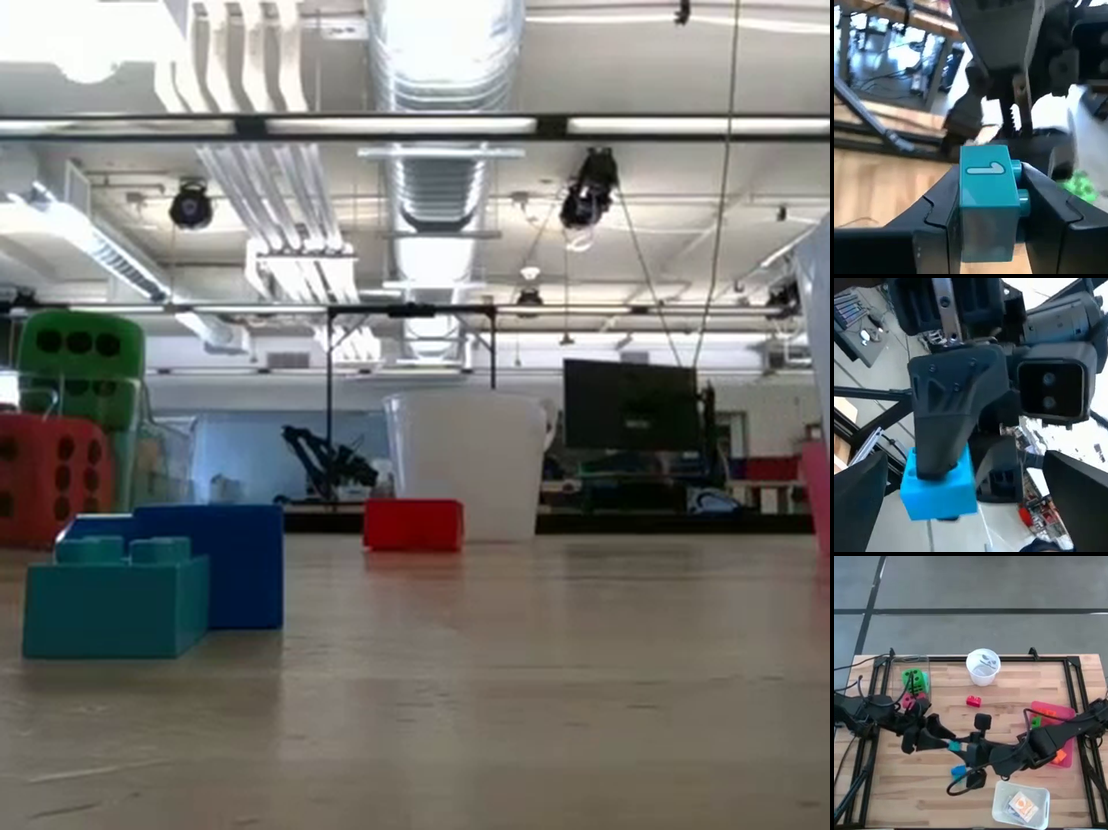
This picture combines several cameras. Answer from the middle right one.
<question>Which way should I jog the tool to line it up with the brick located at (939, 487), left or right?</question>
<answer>Left.</answer>
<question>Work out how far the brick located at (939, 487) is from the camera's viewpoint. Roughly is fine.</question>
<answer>10 centimeters.</answer>
